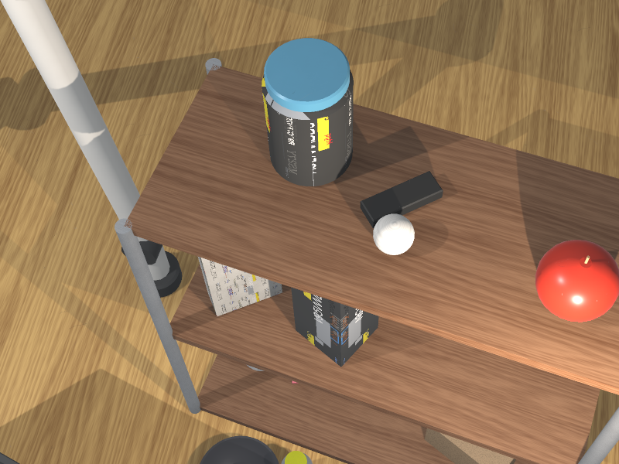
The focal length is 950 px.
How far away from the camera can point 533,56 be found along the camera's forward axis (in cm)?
172.5

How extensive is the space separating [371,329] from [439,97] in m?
0.663

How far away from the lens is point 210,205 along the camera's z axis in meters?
0.960

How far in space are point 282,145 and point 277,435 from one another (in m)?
0.592

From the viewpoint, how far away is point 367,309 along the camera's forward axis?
2.966 feet

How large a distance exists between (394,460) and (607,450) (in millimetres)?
442

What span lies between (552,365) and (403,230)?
0.599 ft

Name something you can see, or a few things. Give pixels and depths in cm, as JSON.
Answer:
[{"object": "block", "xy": [401, 198], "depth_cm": 93.9}, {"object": "jar", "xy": [309, 111], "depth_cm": 85.9}, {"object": "ball", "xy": [393, 234], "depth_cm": 89.3}]

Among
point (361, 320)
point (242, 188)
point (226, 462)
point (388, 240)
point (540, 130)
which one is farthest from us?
point (540, 130)

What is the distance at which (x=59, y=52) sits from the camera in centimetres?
104.9

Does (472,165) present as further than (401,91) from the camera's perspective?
No

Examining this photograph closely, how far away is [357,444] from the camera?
1.356 m

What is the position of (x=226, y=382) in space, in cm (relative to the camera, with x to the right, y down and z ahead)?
(-12.4, 22.4, 141.1)

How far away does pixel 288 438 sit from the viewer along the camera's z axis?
136.4 centimetres

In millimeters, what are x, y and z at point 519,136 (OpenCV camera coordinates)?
(362, -165, 1636)

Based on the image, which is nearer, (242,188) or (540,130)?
(242,188)

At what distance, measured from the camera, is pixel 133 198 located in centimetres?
129.6

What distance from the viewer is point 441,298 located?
89.8 cm
